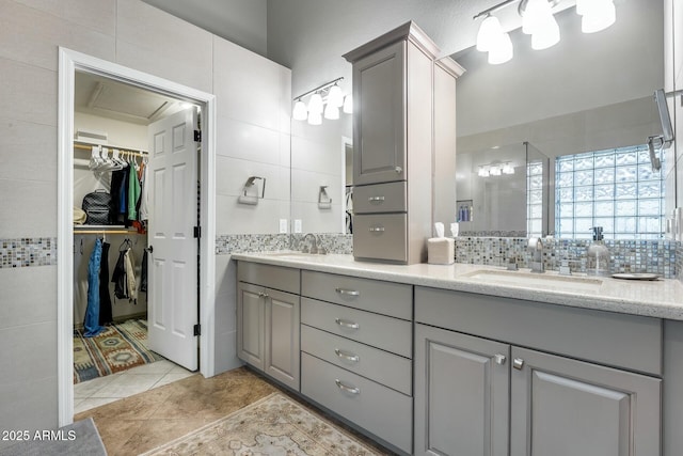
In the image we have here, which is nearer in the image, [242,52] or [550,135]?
[550,135]

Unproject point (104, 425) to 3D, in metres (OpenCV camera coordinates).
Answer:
(-1.28, 1.07, 1.75)

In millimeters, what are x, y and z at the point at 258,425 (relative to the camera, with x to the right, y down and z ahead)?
(-444, 1060, 1741)

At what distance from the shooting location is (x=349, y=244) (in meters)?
2.44

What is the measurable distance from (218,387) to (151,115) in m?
3.21

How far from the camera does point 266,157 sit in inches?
105

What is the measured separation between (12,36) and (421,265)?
234 cm

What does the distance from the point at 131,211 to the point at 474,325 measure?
375cm

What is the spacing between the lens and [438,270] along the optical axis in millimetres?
1521

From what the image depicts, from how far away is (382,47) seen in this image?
5.97 feet

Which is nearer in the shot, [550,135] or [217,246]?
[550,135]

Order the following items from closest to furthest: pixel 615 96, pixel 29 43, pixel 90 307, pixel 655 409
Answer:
1. pixel 655 409
2. pixel 615 96
3. pixel 29 43
4. pixel 90 307

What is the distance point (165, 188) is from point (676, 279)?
3049mm

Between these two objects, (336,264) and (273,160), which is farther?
(273,160)

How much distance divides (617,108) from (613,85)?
10 cm

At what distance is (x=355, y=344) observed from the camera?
156 cm

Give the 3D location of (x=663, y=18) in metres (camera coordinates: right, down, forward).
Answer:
(1.27, -0.82, 1.28)

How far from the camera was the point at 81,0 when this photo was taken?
5.85 feet

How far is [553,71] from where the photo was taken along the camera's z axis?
154 cm

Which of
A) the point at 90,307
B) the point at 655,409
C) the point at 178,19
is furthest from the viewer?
the point at 90,307

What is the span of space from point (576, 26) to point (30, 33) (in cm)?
265

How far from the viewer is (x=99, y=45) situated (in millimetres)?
1843

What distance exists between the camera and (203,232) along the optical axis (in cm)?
233
